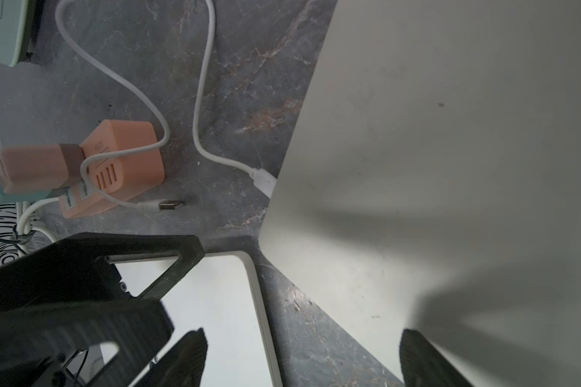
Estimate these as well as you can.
In the gripper's forward direction, the gap from the tips to the peach power strip @ <123, 176> measures 4 inches.
In the plane normal to the approach direction, the tool must move to align with the peach power strip @ <123, 176> by 5 inches left and 1 inch up.
